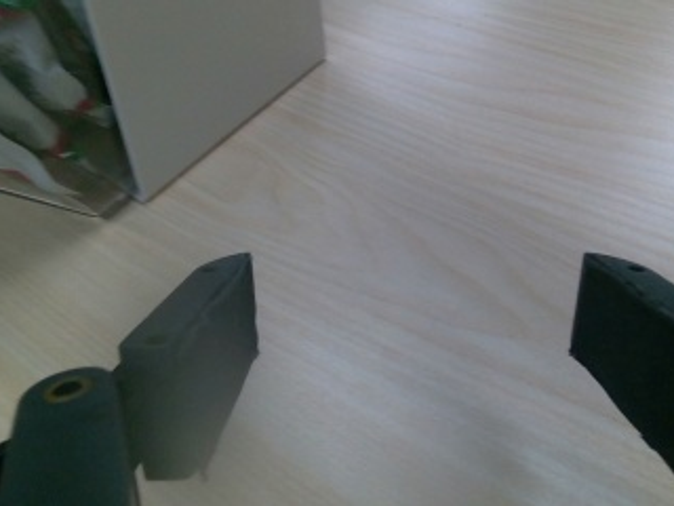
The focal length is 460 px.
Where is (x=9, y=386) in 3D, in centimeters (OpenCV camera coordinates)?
(-10.8, 4.4, 16.0)

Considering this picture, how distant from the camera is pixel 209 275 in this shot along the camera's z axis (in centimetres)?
8.9

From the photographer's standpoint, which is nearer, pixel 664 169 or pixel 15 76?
pixel 15 76

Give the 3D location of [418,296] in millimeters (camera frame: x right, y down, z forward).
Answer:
(30, 16, 164)

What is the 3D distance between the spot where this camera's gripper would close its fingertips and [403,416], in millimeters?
53

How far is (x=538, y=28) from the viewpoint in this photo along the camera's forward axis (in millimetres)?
256

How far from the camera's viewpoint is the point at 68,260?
18.8cm

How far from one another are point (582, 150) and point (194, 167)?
0.175 metres

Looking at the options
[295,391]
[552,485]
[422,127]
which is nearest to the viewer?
[552,485]

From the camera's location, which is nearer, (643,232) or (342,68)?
(643,232)

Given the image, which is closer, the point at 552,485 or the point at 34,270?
the point at 552,485

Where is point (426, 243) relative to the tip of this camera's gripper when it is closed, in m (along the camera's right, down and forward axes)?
(0.017, -0.010, 0.065)

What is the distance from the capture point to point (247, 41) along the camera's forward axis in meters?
0.203

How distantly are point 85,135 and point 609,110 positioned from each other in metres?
0.230

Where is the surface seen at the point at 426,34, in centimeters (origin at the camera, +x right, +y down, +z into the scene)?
(5.2, -12.6, 26.1)

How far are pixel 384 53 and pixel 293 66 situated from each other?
0.055 m

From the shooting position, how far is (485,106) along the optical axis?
221 mm

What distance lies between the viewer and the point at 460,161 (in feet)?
0.658

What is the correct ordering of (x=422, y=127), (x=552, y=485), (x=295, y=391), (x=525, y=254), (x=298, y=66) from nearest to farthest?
(x=552, y=485)
(x=295, y=391)
(x=525, y=254)
(x=422, y=127)
(x=298, y=66)

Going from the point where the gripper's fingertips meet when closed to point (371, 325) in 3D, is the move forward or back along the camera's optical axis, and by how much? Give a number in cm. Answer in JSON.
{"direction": "forward", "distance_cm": 4.8}

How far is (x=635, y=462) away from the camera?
126 mm

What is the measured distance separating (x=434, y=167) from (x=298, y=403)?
115mm

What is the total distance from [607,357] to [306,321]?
0.101m

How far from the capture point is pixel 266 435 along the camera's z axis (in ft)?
0.466

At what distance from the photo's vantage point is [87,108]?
0.561 feet

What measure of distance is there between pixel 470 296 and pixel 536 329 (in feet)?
0.081

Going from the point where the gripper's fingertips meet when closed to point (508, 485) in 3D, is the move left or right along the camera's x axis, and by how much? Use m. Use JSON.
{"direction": "right", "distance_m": 0.031}
